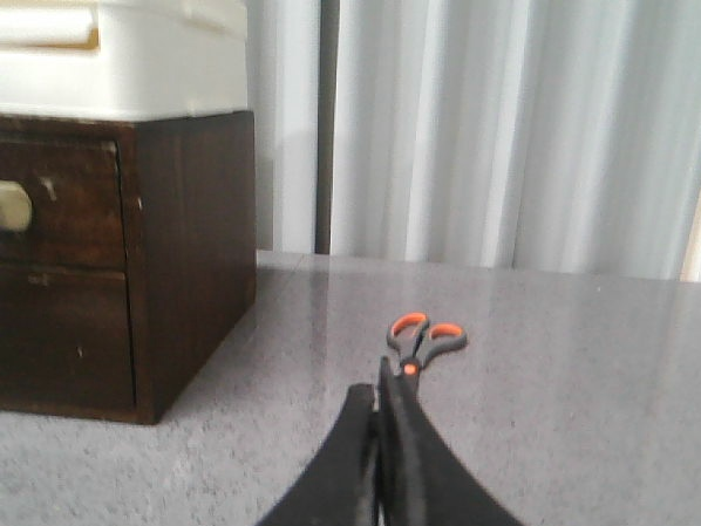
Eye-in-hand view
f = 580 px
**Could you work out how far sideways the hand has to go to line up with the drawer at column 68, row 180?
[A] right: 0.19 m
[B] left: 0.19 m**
[B] left: 0.19 m

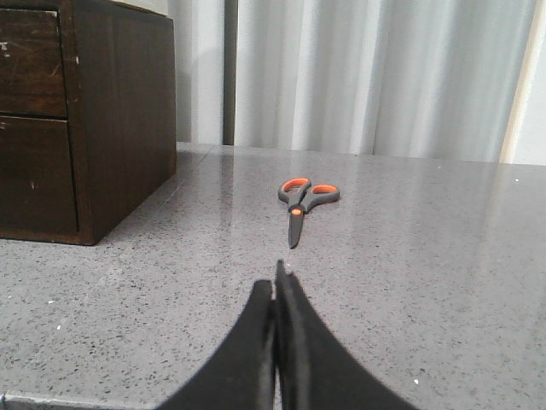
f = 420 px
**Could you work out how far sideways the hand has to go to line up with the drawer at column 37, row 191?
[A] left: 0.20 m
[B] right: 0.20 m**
[A] left: 0.20 m

